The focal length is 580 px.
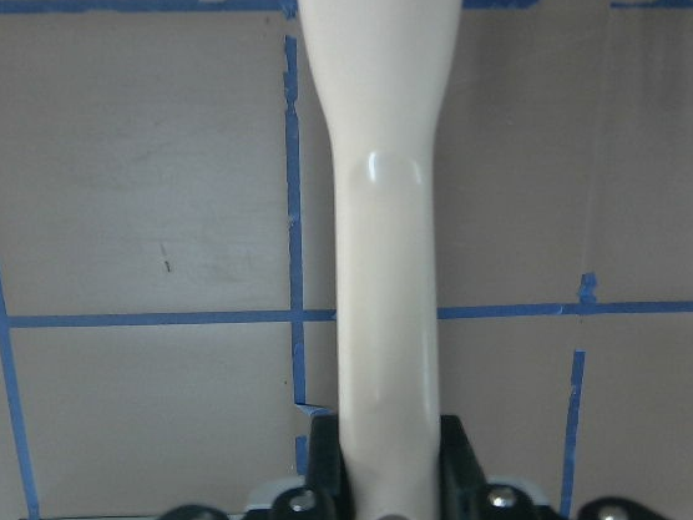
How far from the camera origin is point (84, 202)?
44.5 cm

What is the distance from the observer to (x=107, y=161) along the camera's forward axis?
43.7 centimetres

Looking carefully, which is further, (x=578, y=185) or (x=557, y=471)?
(x=557, y=471)

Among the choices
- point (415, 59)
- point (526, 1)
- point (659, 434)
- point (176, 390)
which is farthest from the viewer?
point (659, 434)

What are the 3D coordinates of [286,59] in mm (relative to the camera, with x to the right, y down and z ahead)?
(-45, -148, 423)

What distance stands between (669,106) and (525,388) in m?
0.256

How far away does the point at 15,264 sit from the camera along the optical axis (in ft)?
1.495

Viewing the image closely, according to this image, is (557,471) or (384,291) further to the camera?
(557,471)

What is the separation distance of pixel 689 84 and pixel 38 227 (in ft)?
1.690

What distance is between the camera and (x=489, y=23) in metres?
0.422

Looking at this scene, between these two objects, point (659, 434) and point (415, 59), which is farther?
point (659, 434)

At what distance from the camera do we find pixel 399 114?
133mm

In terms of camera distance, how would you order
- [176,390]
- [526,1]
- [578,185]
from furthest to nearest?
1. [176,390]
2. [578,185]
3. [526,1]

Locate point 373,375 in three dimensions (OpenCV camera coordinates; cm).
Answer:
(0.6, 2.7, 13.4)

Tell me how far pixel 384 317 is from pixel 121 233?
0.371 m

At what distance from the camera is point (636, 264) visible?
0.479 meters

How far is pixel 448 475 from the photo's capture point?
0.432 ft

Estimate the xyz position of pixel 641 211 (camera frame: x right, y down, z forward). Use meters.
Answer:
(0.237, -0.039, 0.467)

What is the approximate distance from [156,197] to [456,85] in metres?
0.245

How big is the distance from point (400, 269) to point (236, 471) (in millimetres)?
438

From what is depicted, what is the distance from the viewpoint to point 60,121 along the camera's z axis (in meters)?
0.428

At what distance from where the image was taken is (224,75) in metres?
0.424

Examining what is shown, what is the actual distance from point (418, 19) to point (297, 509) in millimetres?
107
